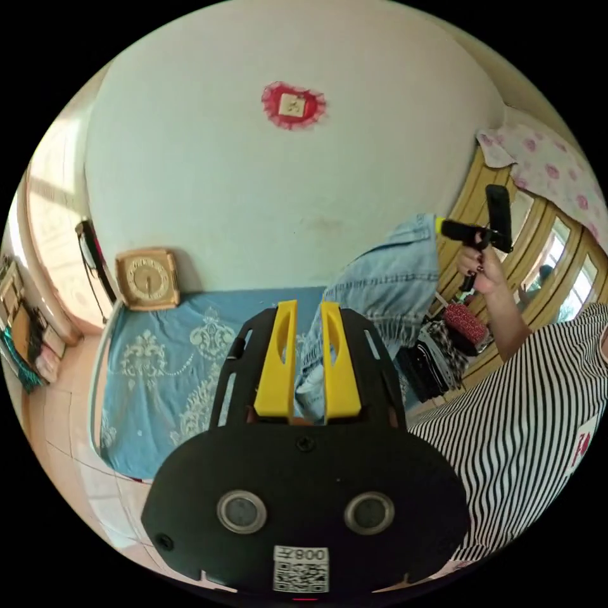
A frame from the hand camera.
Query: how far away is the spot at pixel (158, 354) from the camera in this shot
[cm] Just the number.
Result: 84.3
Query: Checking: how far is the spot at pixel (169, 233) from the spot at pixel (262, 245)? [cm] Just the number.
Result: 64.4
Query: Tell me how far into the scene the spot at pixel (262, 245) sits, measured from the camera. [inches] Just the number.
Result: 46.5
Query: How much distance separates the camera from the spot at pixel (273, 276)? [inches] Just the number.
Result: 55.1
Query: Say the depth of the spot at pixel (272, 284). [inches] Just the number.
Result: 56.8
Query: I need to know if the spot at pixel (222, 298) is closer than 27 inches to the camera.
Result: No.
